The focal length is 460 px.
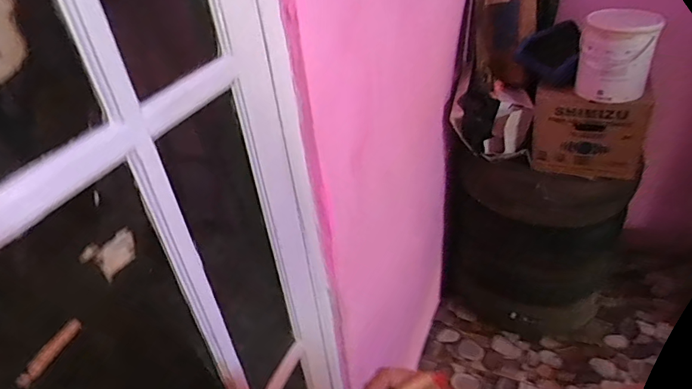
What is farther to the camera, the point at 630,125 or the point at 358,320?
the point at 358,320

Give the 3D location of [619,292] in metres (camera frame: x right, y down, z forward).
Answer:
(1.129, 0.405, 1.879)

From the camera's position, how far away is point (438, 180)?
1554 mm

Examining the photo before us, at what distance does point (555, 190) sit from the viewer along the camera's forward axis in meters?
1.430

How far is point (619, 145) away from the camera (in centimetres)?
133.8

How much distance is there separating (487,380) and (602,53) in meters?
1.157

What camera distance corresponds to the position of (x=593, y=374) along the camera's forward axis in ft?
5.444

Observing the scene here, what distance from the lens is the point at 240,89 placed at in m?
0.498

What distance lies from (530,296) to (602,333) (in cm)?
36.4

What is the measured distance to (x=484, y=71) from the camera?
1.408 metres

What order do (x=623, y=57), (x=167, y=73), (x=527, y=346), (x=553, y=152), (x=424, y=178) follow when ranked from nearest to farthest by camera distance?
(x=167, y=73)
(x=623, y=57)
(x=553, y=152)
(x=424, y=178)
(x=527, y=346)

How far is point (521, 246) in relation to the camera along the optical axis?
170.1 centimetres

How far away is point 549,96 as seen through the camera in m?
1.334

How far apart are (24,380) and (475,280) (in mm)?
1625

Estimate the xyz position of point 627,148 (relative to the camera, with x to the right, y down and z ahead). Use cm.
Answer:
(82.6, -13.6, 133.6)

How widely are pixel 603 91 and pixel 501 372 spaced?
1035mm

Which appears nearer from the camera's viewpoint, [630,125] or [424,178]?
[630,125]

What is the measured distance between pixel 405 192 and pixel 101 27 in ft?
4.293

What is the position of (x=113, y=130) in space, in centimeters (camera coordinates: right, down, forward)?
(-18.5, -5.0, 36.0)

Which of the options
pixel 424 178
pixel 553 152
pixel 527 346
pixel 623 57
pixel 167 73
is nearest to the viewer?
pixel 167 73

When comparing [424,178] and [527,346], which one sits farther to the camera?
[527,346]

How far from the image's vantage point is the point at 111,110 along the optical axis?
1.168 feet

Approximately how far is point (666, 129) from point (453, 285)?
2.863 feet
